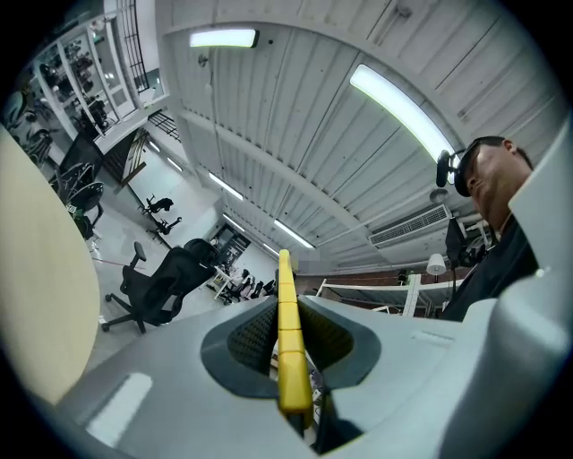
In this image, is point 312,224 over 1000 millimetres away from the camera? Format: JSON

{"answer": true}

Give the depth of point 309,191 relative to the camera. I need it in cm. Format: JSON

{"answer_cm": 220.1}

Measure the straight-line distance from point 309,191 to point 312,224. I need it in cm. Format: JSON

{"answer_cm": 116.7}

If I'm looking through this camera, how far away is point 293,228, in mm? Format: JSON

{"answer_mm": 3941}

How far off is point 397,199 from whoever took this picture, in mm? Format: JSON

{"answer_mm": 1517}

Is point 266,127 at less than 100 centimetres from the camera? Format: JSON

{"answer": false}

